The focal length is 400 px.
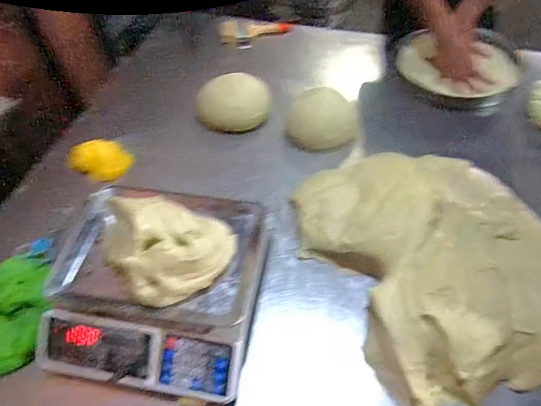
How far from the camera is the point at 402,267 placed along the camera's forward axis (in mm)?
669

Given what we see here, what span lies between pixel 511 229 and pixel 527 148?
0.335 metres

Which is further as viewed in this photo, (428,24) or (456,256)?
(428,24)

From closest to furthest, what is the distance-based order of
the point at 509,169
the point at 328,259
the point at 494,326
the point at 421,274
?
the point at 494,326
the point at 421,274
the point at 328,259
the point at 509,169

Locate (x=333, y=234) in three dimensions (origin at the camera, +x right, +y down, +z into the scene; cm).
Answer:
(11.7, 5.9, 74.0)

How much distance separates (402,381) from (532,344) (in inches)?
7.72

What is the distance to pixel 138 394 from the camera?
0.614m

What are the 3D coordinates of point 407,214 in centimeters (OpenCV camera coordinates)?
(24.9, 2.0, 72.7)

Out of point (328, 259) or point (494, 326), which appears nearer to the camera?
point (494, 326)

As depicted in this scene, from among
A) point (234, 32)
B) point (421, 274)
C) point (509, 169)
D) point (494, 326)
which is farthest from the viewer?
point (234, 32)

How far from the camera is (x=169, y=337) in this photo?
1.992ft

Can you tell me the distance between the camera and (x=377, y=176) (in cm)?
80.1

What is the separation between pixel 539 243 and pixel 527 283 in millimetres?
89

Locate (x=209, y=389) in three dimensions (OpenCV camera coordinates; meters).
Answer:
(-0.092, 0.281, 0.605)

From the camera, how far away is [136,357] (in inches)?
24.05

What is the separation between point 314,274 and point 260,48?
29.96 inches

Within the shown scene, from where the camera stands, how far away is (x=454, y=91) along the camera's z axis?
1040 millimetres

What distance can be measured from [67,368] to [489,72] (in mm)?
1083

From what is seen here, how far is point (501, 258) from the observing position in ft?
2.197

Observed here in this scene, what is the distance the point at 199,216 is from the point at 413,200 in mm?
393

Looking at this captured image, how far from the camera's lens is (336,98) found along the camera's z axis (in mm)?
954

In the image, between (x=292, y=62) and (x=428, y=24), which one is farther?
(x=292, y=62)

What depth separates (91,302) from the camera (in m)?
0.606
